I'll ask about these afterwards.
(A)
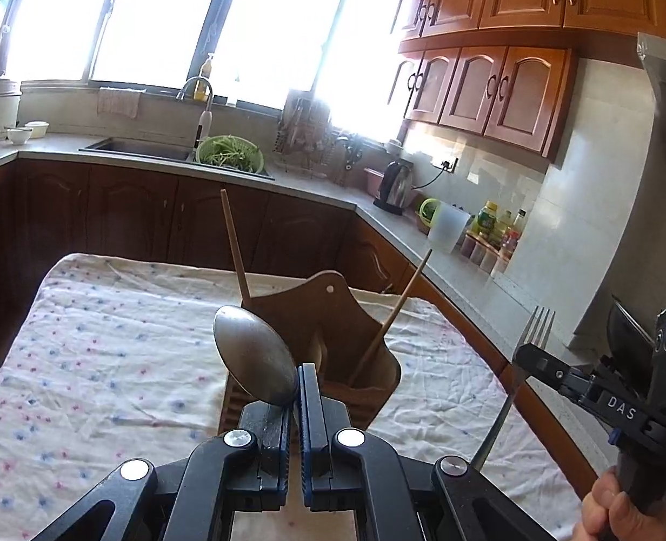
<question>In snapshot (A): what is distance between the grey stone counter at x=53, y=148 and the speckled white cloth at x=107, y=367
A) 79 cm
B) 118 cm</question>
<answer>B) 118 cm</answer>
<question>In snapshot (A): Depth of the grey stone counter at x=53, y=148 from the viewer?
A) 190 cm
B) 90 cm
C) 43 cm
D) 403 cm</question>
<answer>B) 90 cm</answer>
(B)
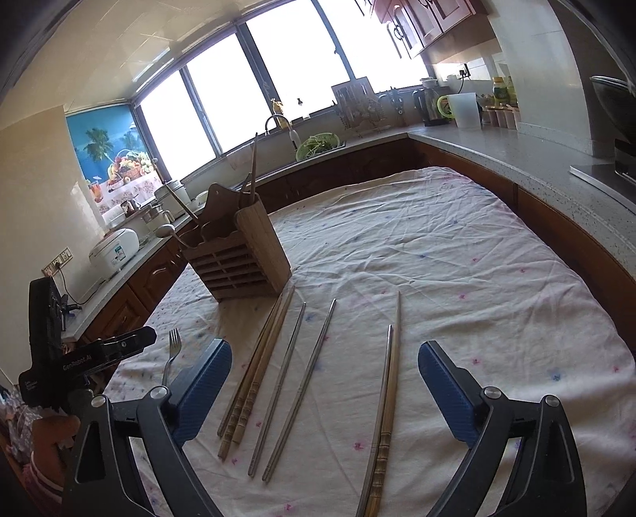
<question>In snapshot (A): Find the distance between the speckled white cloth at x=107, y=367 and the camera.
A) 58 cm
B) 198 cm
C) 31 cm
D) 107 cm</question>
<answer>C) 31 cm</answer>
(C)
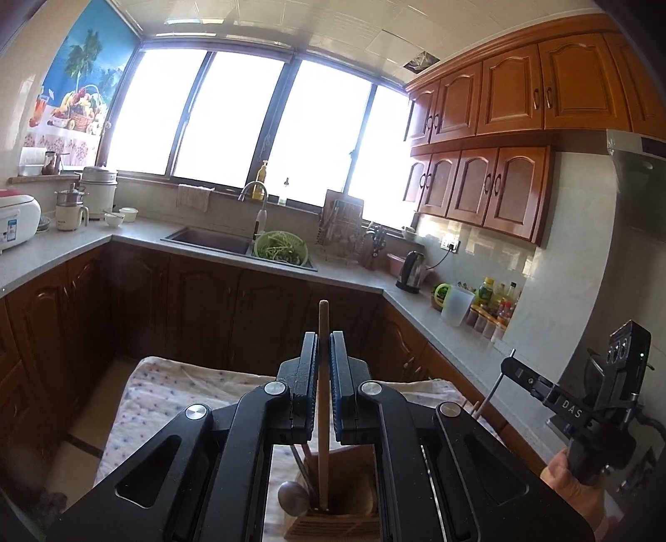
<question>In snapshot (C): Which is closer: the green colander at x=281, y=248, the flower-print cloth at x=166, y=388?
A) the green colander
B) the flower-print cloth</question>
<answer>B) the flower-print cloth</answer>
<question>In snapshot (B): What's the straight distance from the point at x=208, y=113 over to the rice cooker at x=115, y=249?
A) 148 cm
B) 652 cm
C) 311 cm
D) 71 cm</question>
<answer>A) 148 cm</answer>
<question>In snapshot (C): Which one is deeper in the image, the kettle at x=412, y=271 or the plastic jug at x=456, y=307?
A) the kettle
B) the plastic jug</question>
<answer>A) the kettle</answer>
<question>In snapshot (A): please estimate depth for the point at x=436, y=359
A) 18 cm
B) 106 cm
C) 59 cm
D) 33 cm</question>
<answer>C) 59 cm</answer>
